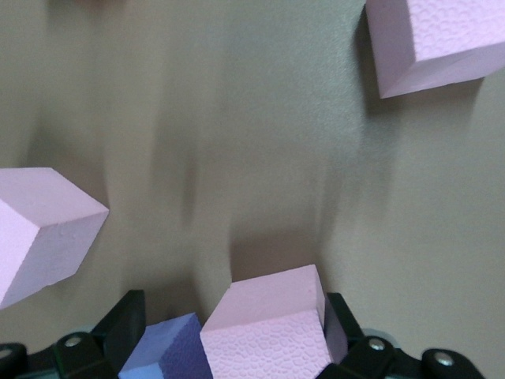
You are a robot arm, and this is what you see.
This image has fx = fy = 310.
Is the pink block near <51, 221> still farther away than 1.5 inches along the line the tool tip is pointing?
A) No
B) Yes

A) No

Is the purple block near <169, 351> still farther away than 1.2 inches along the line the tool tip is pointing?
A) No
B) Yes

A) No

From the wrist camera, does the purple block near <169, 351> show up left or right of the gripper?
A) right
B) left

B) left

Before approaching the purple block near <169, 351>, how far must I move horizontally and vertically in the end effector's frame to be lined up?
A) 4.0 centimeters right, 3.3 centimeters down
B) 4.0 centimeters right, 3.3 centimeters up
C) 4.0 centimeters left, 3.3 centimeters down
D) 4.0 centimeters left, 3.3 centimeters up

C) 4.0 centimeters left, 3.3 centimeters down

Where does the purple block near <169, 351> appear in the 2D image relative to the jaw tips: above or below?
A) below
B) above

A) below

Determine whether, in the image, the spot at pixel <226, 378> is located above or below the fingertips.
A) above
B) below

B) below

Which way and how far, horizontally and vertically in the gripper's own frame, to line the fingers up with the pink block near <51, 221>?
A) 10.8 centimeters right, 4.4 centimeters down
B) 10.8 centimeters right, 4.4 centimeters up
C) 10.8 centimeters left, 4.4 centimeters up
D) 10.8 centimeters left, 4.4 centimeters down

C) 10.8 centimeters left, 4.4 centimeters up

